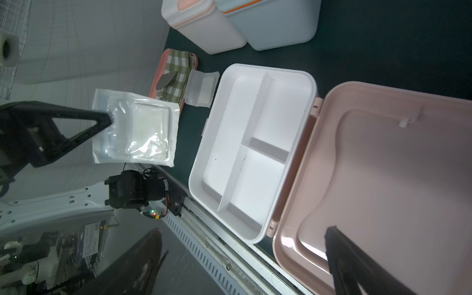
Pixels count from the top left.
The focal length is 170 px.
Aligning with the white insert tray @ (264, 98). Lateral correction? Vertical correction?
[A] 4 cm left, then 3 cm down [B] 4 cm left, then 3 cm up [C] 4 cm right, then 3 cm up [D] 4 cm right, then 3 cm down
C
The lid @ (181, 11), left or right of the fingertips, and how much?
[A] 12 cm right [B] 12 cm left
B
